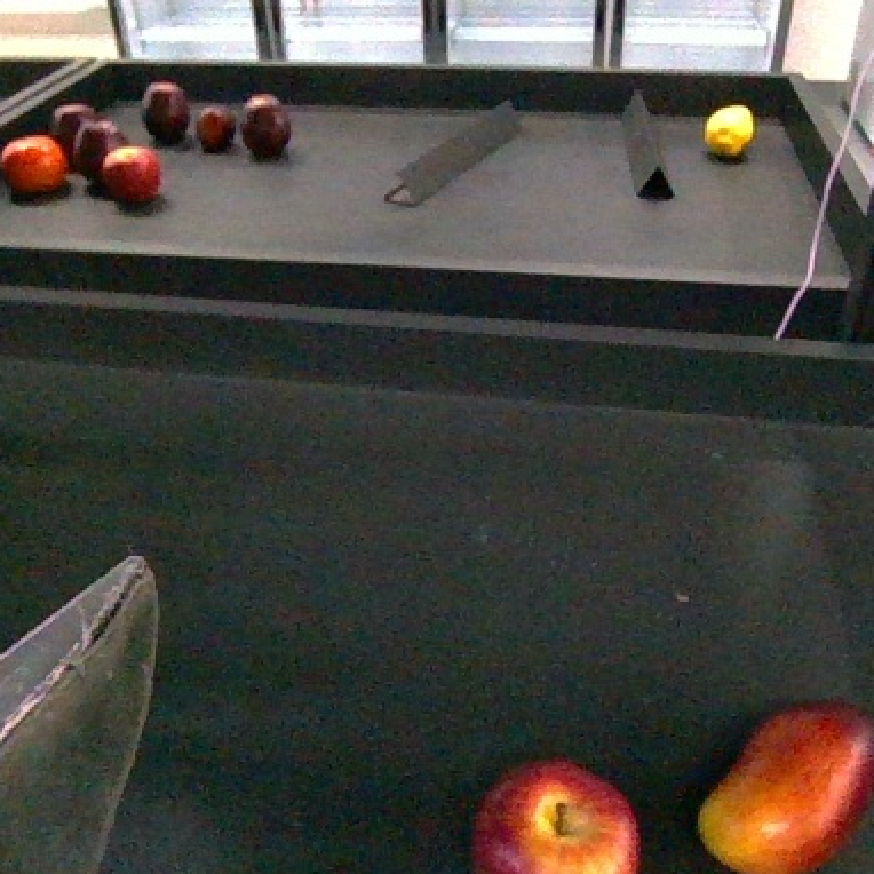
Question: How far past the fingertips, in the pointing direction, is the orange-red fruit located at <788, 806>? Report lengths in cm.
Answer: 20.8 centimetres

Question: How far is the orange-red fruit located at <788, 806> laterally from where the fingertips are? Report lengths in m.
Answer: 0.155 metres to the right

